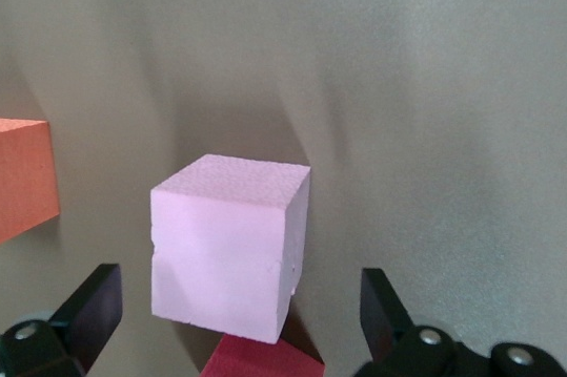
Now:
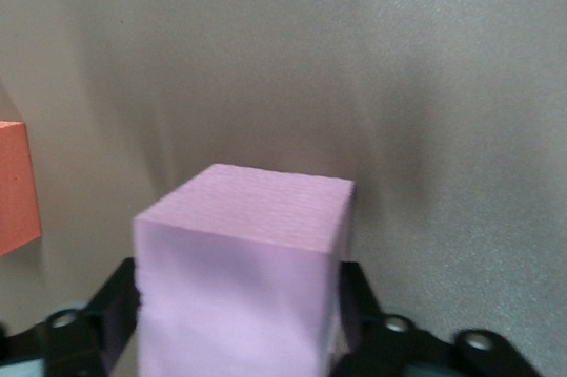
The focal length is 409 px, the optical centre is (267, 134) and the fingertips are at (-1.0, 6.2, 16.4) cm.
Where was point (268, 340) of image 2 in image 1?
[242, 274]
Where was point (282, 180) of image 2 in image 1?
[257, 166]
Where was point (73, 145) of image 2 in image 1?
[88, 140]
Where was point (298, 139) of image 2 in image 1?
[269, 135]
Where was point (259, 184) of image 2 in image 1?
[240, 168]
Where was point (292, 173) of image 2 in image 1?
[266, 161]
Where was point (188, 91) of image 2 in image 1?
[184, 98]
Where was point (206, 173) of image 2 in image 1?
[200, 161]
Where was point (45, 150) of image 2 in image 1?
[65, 144]
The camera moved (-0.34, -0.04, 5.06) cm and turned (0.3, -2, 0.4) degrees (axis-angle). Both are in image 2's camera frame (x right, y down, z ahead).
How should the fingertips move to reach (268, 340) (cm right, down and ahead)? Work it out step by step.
Match in image 1: (242, 274)
Lens distortion: small
Corrected for the turn = (242, 274) rotated by (-0.3, 2, -0.4) degrees = (257, 276)
Disparity in y = 276 - 340 = -64 px
Pixels from centre = 276 - 134 = 142 px
Depth = (focal length * move down - pixels from centre * move ahead) / disparity = (409 * (-0.04) - 142 * 5.06) / (-64) = (-16.36 - 718.52) / (-64) = -734.88 / (-64) = 11.5 cm
Right of the camera = (x - centre x) * depth / focal length = (268 - 267) * 11.5 / 409 = 0.0 cm
Down from the camera = (y - centre y) * depth / focal length = (340 - 134) * 11.5 / 409 = 5.8 cm
Offset = (right, down, depth) - fingertips = (0.0, 5.8, 11.5) - (-1.0, 6.2, 16.4) = (1.0, -0.4, -4.9) cm
Between the fingers? maybe
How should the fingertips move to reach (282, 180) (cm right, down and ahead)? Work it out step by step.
Match in image 1: (257, 166)
Lens distortion: small
Corrected for the turn = (257, 166) rotated by (-0.3, 2, -0.4) degrees = (272, 168)
Disparity in y = 168 - 180 = -12 px
Pixels from centre = 168 - 134 = 34 px
Depth = (focal length * move down - pixels from centre * move ahead) / disparity = (409 * (-0.04) - 34 * 5.06) / (-12) = (-16.36 - 172.04) / (-12) = -188.4 / (-12) = 15.7 cm
Right of the camera = (x - centre x) * depth / focal length = (282 - 267) * 15.7 / 409 = 0.6 cm
Down from the camera = (y - centre y) * depth / focal length = (180 - 134) * 15.7 / 409 = 1.8 cm
Offset = (right, down, depth) - fingertips = (0.6, 1.8, 15.7) - (-1.0, 6.2, 16.4) = (1.6, -4.4, -0.7) cm
Between the fingers? no
